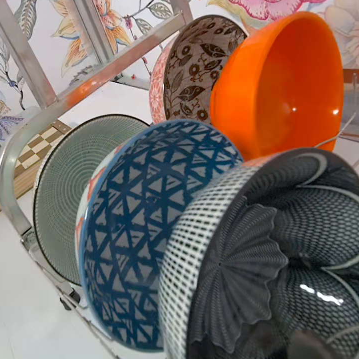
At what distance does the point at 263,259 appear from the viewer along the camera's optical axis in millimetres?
189

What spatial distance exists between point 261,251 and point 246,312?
0.030 m

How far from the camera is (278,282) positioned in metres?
0.190

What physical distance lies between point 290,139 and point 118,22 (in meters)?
0.502

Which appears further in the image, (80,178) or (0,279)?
(0,279)

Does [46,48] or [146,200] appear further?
[46,48]

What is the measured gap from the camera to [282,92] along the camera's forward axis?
0.891ft

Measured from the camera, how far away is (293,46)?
25.0 centimetres

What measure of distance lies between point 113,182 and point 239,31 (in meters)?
0.199

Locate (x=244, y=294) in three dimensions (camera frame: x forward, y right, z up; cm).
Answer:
(18.6, 3.2, -5.5)

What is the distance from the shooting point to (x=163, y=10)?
1.745 feet

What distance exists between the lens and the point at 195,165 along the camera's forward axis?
0.611ft

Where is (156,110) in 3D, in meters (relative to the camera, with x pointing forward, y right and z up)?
(0.259, -0.019, 0.051)

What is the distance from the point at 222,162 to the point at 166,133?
0.136 feet

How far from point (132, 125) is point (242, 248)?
0.341 feet

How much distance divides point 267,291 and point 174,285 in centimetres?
8.5

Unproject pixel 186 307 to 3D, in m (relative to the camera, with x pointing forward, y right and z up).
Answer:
(0.114, 0.001, -0.039)

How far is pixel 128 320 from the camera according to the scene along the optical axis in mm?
164

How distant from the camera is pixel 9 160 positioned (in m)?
0.229

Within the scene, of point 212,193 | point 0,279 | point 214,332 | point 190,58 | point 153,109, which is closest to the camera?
point 212,193

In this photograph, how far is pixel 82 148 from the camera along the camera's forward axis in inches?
8.27

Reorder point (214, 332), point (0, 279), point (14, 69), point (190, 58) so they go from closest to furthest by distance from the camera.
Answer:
point (214, 332), point (190, 58), point (0, 279), point (14, 69)

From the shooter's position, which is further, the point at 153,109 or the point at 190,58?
the point at 190,58
